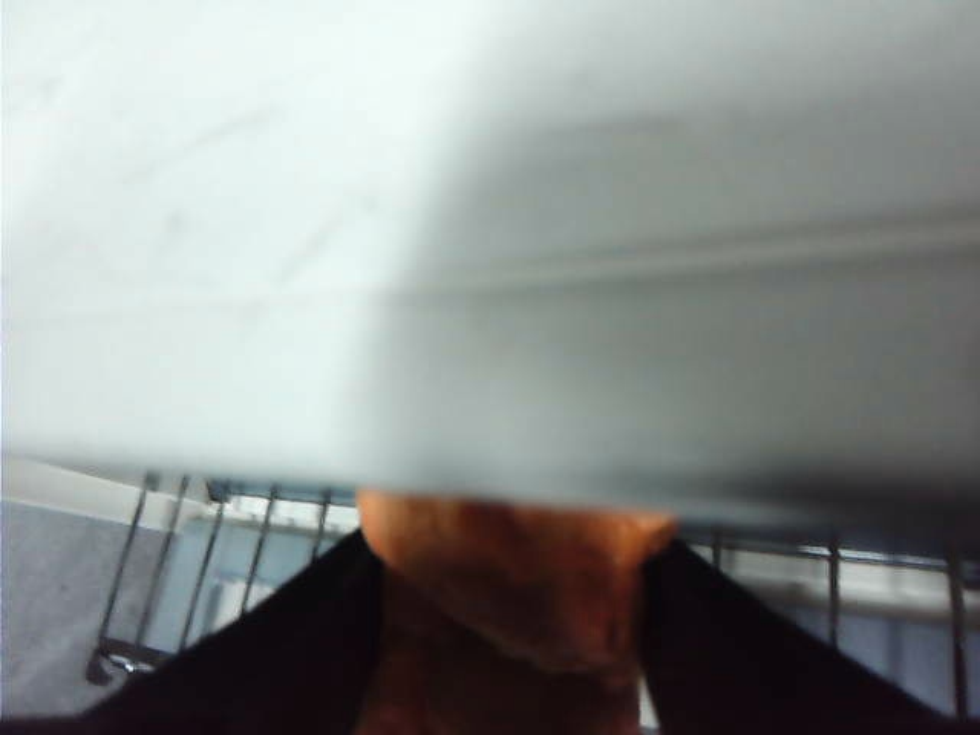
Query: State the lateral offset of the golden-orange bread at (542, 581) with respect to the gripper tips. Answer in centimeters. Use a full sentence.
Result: The side-to-side move that centers the gripper on the golden-orange bread at (542, 581) is 0.4 cm to the right.
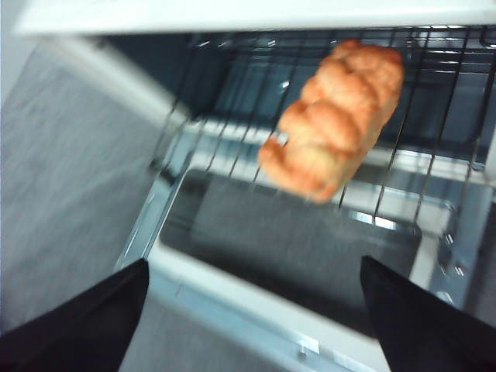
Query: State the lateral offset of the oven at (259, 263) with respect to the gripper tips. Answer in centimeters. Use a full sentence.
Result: The side-to-side move that centers the gripper on the oven at (259, 263) is 0.4 cm to the right.
